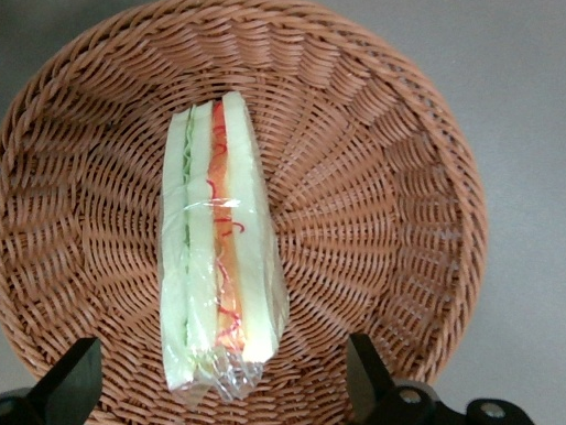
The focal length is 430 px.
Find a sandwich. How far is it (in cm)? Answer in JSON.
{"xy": [220, 247], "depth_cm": 19.7}
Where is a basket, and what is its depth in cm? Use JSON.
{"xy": [372, 182], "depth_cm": 27.9}
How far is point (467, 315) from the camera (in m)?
0.25
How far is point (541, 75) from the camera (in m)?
0.28
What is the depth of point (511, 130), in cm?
29.1
